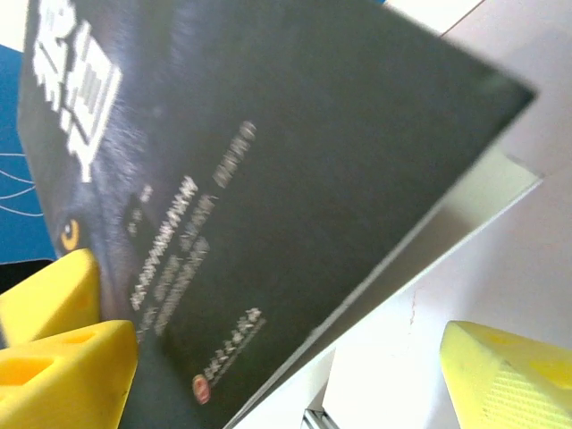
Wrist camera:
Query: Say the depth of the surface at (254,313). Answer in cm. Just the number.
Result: 6.7
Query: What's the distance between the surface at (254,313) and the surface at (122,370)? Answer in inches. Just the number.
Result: 1.8
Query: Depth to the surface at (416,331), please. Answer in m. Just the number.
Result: 0.461
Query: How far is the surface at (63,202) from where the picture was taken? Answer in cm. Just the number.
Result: 14.1
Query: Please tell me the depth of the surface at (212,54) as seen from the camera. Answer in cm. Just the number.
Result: 7.4
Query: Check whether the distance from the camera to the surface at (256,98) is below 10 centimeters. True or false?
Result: true
